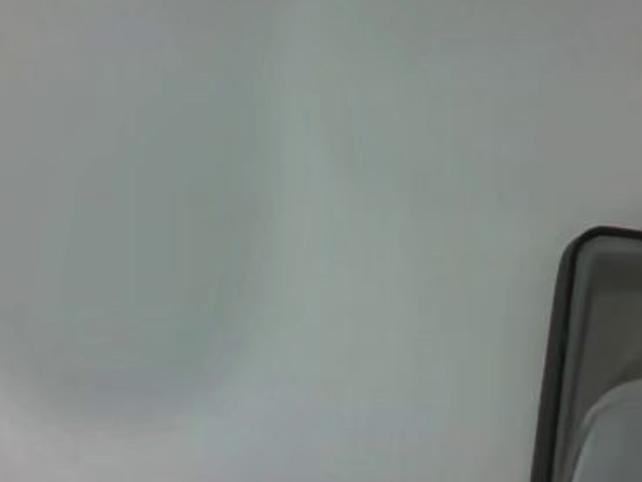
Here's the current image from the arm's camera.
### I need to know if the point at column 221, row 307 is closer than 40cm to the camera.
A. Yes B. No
A

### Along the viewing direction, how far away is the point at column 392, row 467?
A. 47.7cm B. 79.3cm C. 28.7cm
C

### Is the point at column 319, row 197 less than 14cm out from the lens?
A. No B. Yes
A

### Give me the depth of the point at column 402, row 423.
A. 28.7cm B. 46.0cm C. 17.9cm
A

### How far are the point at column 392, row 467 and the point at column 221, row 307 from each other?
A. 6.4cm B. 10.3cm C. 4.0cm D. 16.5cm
A

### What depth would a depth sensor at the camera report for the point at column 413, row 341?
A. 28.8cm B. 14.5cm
A

